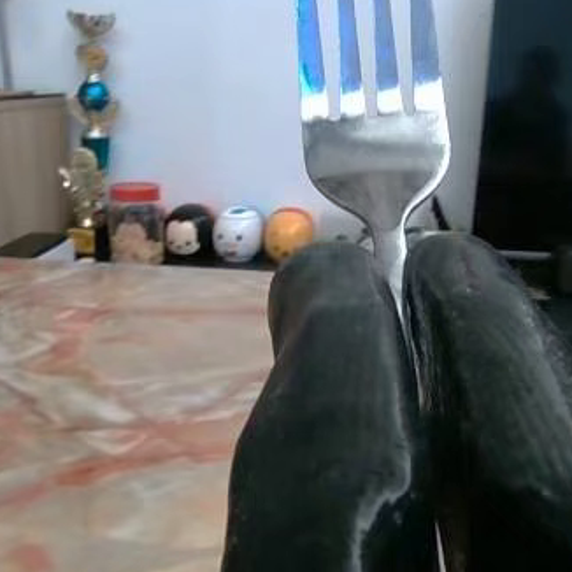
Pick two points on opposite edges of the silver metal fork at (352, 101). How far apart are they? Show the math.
Real size ≈ 2.4 cm
Edges: (300, 106), (443, 94)
Size in pixels = √((443 - 300)² + (106 - 94)²) = 144 px
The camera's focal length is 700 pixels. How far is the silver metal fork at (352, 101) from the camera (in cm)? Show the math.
Distance from the camera = focal length · real size / size in pixels = 700 · 2.4 / 144 = 11.7 cm
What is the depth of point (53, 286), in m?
0.755
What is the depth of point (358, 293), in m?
0.080
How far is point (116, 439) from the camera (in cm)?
44.0
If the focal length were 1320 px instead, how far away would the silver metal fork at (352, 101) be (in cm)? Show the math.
Distance from the camera = focal length · real size / size in pixels = 1320 · 2.4 / 144 = 22.0 cm
